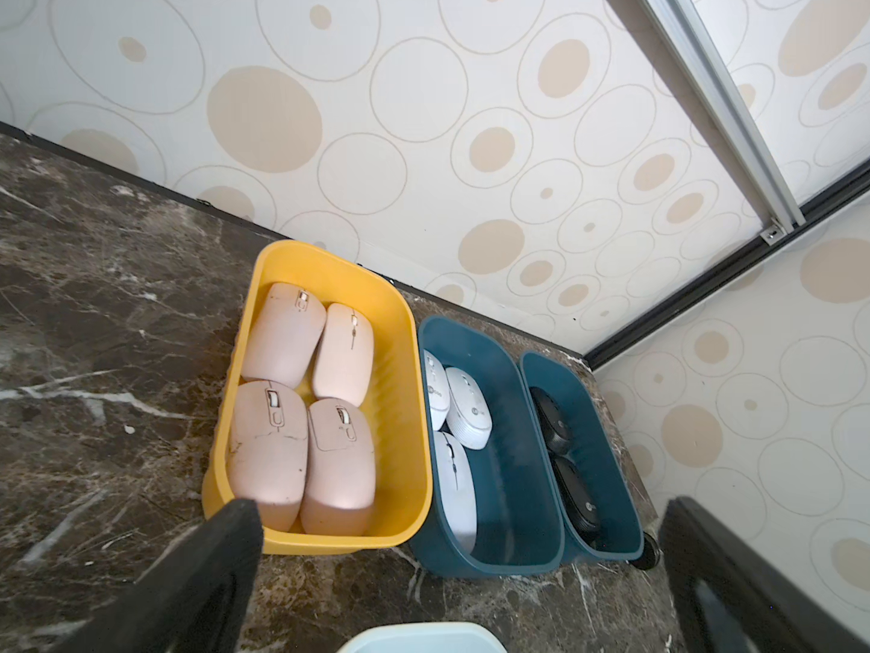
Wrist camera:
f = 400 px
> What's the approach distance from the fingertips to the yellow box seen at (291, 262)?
For the fingertips to be even with the yellow box seen at (291, 262), the arm must advance 29.9 centimeters.
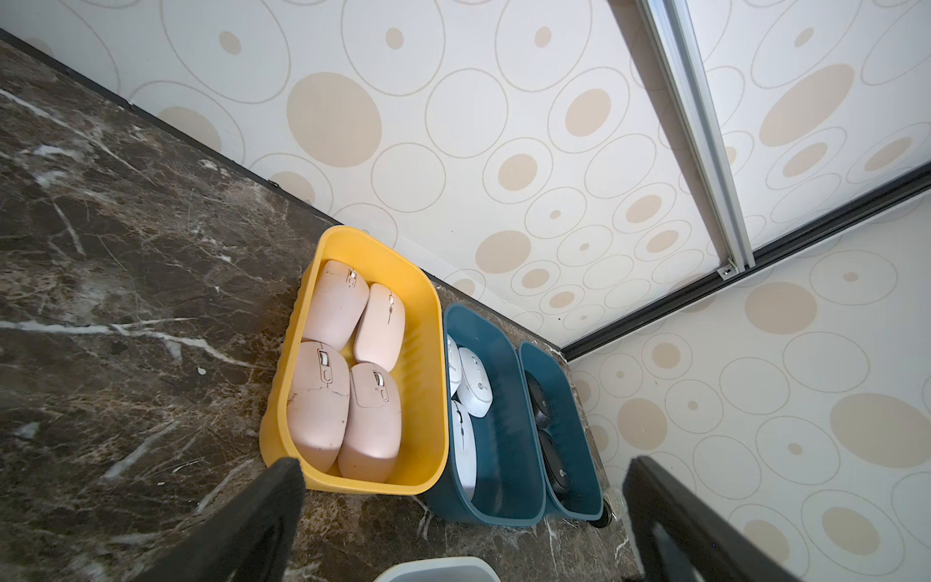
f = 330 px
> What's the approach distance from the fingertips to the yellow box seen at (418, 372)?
For the fingertips to be even with the yellow box seen at (418, 372), the arm must advance 23.7 centimeters.
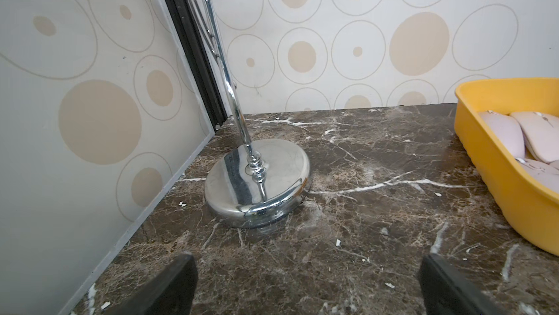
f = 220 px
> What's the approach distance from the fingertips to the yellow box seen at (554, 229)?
For the fingertips to be even with the yellow box seen at (554, 229), the arm must advance 6.4 centimeters.
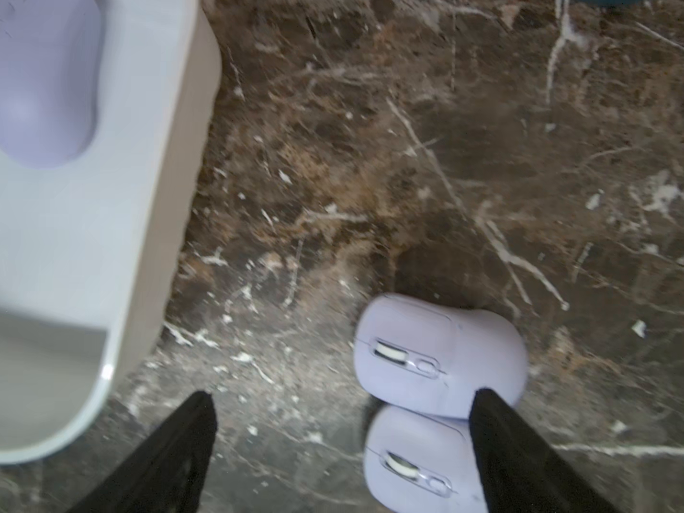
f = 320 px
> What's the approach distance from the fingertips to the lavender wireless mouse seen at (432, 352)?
For the fingertips to be even with the lavender wireless mouse seen at (432, 352), the arm must advance 6.6 centimeters.
